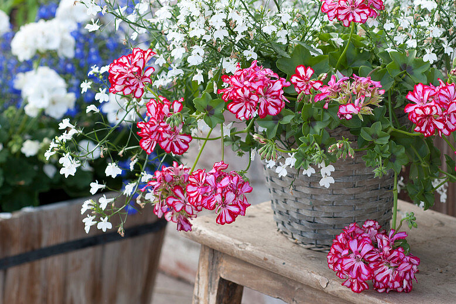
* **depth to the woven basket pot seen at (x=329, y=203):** 1.44 metres
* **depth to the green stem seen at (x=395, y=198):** 1.40 metres
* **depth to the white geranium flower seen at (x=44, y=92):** 1.95 metres
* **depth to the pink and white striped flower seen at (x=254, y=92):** 1.29 metres
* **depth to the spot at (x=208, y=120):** 1.36 metres
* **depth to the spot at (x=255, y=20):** 1.38 metres
